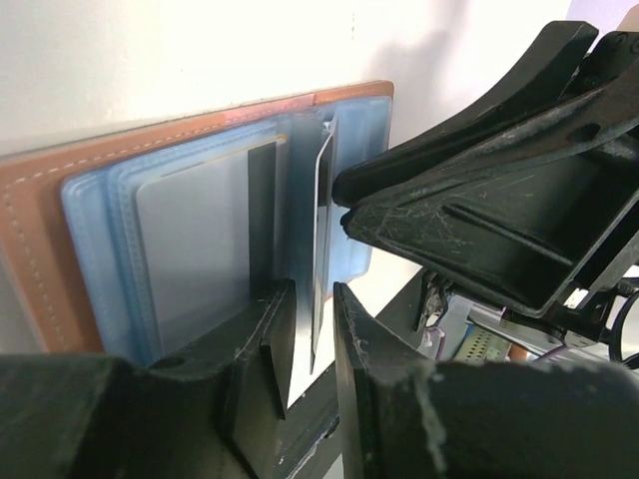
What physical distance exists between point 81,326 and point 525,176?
14.0cm

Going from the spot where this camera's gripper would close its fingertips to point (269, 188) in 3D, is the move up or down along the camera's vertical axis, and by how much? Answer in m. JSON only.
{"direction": "up", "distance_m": 0.035}

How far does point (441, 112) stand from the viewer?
0.252 m

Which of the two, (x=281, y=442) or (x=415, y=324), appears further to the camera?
(x=415, y=324)

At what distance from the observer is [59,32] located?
2.82 inches

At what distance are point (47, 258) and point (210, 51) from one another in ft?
0.205

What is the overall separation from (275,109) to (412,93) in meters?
0.109

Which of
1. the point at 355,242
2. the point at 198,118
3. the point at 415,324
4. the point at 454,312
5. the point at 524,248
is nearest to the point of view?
the point at 198,118

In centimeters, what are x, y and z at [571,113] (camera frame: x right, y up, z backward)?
(8.4, 4.4, -13.1)

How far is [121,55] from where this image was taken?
0.082 metres

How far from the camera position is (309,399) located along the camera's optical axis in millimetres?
242

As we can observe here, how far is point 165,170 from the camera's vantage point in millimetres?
98

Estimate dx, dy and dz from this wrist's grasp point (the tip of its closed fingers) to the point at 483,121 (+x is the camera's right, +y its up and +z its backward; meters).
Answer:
(0.070, 0.066, -0.010)

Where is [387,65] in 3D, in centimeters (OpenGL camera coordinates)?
(2.9, 8.0, -17.5)

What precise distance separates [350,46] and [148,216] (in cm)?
10.0

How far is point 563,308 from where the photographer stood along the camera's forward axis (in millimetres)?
350

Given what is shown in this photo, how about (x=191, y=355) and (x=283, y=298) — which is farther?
(x=283, y=298)

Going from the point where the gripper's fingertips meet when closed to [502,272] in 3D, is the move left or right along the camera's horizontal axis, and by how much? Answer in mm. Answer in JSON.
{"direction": "right", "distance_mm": 75}

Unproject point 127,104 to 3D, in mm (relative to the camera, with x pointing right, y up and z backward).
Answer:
(-44, 31, -86)

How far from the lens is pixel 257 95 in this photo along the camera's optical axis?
11.7 centimetres

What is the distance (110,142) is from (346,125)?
0.308 ft

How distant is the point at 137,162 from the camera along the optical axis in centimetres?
9.1

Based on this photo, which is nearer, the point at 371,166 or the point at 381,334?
the point at 381,334

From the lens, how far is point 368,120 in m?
0.169

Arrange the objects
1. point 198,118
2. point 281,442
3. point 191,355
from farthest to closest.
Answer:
point 281,442 > point 198,118 > point 191,355

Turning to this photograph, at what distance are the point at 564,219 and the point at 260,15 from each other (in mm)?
123

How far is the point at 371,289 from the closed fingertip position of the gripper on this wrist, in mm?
121
